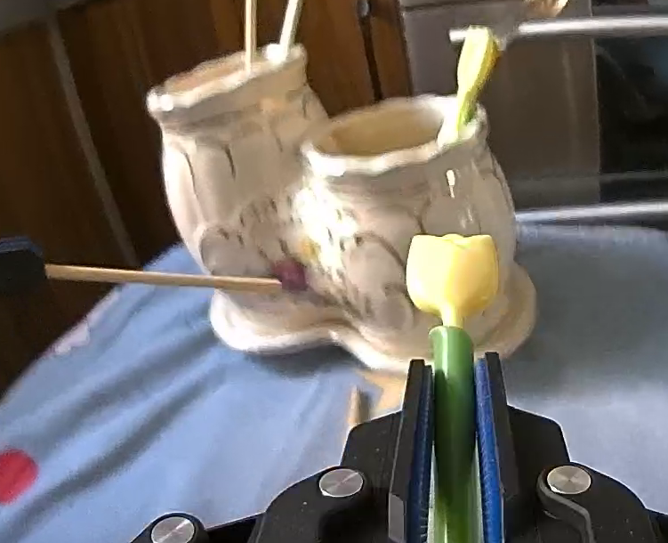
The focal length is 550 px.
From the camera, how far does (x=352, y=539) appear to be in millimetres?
75

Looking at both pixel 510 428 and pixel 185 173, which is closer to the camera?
pixel 510 428

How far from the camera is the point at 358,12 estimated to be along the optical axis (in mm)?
530

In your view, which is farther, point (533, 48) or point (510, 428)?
point (533, 48)

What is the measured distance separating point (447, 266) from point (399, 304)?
8.5 centimetres

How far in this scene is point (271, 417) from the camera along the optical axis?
26.8 cm

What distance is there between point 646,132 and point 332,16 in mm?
372

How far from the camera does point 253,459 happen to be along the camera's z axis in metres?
0.25

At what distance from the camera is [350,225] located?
216 mm

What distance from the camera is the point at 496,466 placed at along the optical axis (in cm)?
8.3

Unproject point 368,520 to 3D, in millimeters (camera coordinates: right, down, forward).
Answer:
(4, 38, 78)

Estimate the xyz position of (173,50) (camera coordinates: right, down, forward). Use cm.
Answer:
(-20.8, -26.4, 61.9)

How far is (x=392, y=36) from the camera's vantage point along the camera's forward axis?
1.786 ft

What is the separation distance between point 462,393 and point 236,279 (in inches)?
6.59

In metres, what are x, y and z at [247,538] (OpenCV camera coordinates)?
(-0.016, 0.043, 0.080)

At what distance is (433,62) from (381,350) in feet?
1.32

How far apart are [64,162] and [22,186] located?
8.6 cm

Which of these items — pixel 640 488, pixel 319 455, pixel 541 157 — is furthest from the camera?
pixel 541 157

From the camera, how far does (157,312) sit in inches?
14.52

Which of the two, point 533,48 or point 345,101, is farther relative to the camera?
point 345,101

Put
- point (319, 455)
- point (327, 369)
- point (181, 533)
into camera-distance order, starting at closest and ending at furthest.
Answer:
point (181, 533)
point (319, 455)
point (327, 369)

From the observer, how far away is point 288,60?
0.23 m

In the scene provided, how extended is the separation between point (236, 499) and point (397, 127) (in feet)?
0.62
